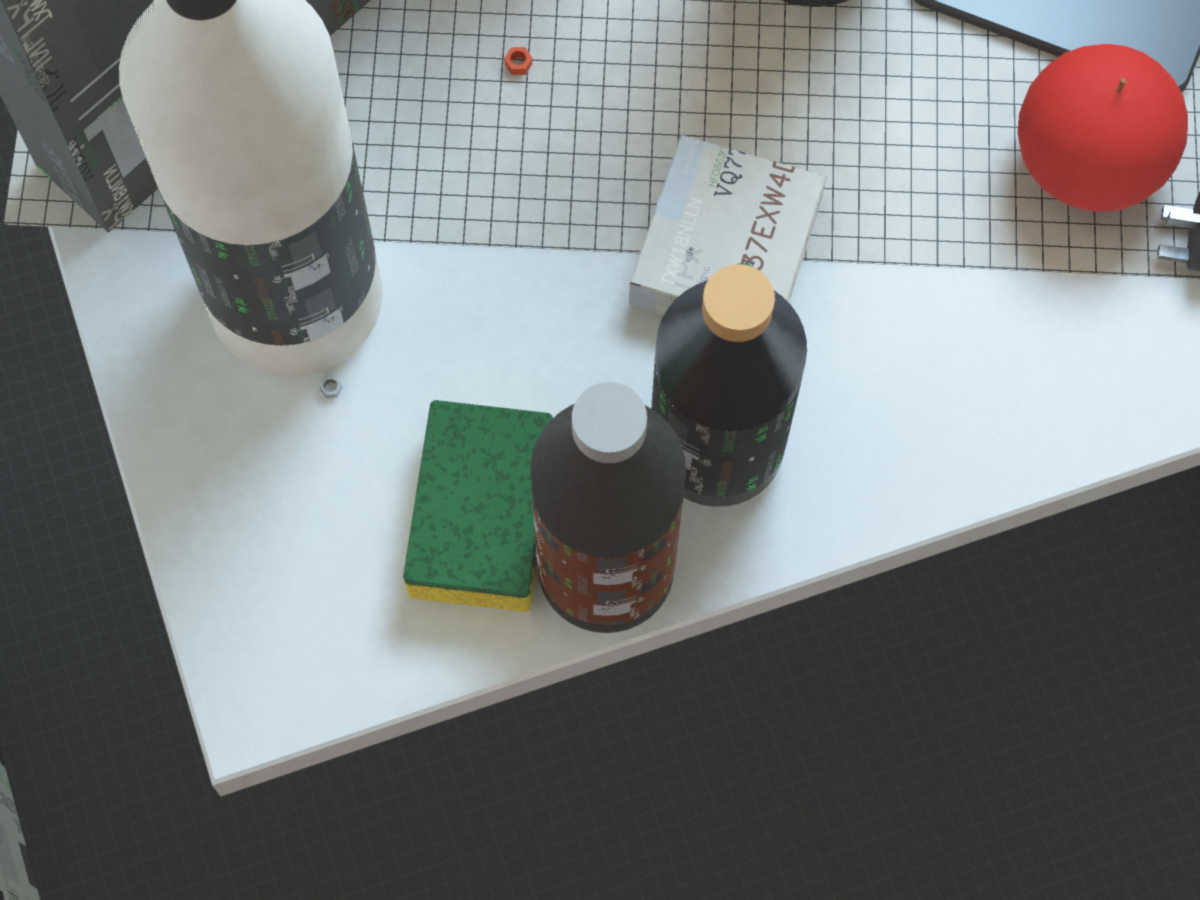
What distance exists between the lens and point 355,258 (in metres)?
1.070

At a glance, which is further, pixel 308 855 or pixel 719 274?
pixel 308 855

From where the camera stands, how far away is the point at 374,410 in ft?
3.736

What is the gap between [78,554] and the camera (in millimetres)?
1912

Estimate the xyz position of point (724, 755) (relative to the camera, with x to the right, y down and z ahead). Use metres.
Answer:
(0.101, 0.247, 1.856)

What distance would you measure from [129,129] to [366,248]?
13.5 cm

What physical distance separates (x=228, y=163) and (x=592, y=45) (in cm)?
33.2

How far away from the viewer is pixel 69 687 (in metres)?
1.873

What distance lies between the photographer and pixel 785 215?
114.4cm

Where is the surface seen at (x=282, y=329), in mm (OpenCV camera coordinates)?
(-150, -57, 1088)

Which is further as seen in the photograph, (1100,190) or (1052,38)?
(1052,38)

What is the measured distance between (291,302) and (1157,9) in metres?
0.488

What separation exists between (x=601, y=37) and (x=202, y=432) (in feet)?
0.974

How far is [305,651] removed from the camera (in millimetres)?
1097

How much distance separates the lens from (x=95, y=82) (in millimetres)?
1059

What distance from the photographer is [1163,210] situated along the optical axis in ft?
3.828

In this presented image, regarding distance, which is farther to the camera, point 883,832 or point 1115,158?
point 883,832
